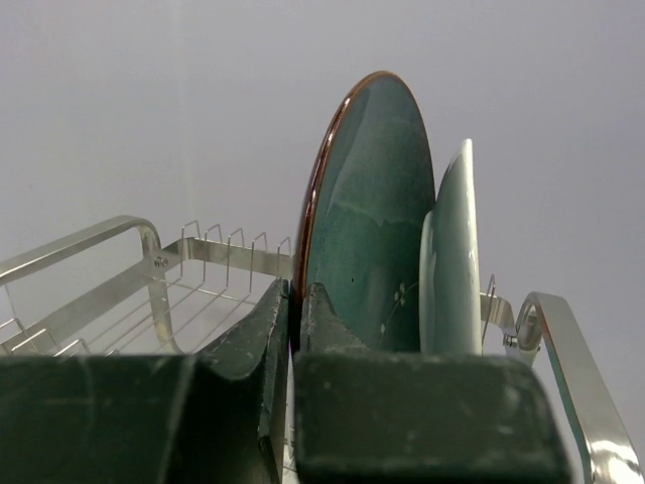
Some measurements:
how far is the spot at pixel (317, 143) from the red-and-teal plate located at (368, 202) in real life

~302mm.

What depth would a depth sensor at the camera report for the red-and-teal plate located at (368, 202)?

~193mm.

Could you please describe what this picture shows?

A dark gripper holds the edge of a green plate with a brown rim, which stands beside white dishware in a metal dish rack against a pale wall.

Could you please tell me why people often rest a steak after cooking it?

Resting helps the meat keep more of its juices when it is cut.

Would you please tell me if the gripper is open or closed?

The gripper looks closed, with its fingers together around the edge of a plate.

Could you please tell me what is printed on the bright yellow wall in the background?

The wall is plain pale grey, not yellow.

